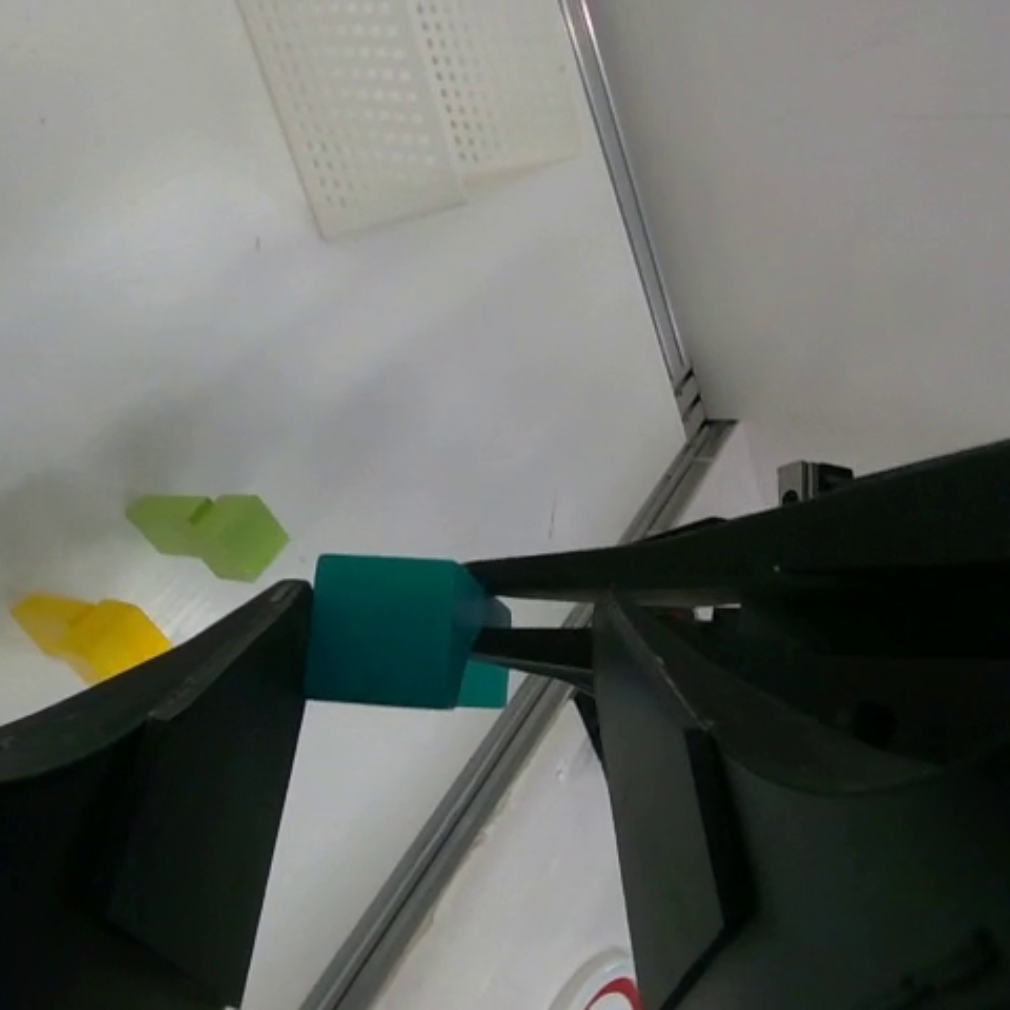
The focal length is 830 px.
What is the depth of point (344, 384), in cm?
45.5
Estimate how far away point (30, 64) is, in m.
0.323
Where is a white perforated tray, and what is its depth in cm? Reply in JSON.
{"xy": [413, 104], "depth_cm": 36.5}
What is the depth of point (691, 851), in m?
0.080
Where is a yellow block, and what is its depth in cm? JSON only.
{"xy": [110, 636], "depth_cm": 28.1}
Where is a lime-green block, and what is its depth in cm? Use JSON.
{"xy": [160, 516], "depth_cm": 34.8}
